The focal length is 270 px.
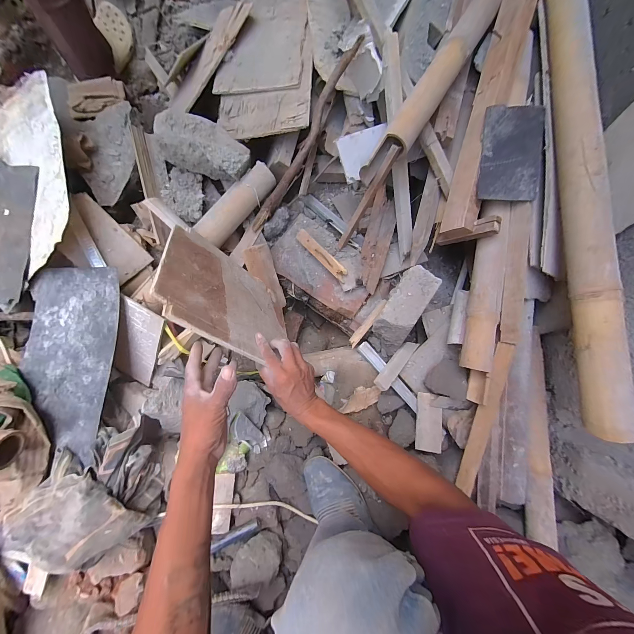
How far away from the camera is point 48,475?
48.3 centimetres

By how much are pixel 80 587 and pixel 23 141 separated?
3.188ft

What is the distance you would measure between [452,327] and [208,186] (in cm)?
73.6

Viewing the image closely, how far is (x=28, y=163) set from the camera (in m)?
0.612

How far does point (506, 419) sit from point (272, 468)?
1.695 feet

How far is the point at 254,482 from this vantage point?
0.596m

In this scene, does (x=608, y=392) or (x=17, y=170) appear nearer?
(x=608, y=392)

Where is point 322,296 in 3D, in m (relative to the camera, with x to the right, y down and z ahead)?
(0.015, -0.053, 0.689)

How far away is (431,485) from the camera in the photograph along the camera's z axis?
34.6 cm

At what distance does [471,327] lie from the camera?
558mm

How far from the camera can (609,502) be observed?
50.3cm

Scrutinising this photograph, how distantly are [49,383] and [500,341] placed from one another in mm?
937

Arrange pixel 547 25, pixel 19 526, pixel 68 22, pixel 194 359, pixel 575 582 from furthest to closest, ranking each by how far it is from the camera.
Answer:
pixel 68 22, pixel 547 25, pixel 19 526, pixel 194 359, pixel 575 582

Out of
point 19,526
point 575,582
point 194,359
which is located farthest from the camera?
point 19,526

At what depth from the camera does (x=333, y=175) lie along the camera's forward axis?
79.4 cm

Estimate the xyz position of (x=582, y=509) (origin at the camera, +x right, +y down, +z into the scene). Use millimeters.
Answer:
(566, 411, 568)

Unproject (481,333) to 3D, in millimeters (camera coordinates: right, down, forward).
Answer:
(341, 35, 551)

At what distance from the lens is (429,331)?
0.692 m

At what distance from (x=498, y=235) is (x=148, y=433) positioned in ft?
3.010

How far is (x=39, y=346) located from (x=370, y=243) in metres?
0.776

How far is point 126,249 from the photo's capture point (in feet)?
2.055

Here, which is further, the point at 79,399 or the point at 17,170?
the point at 17,170
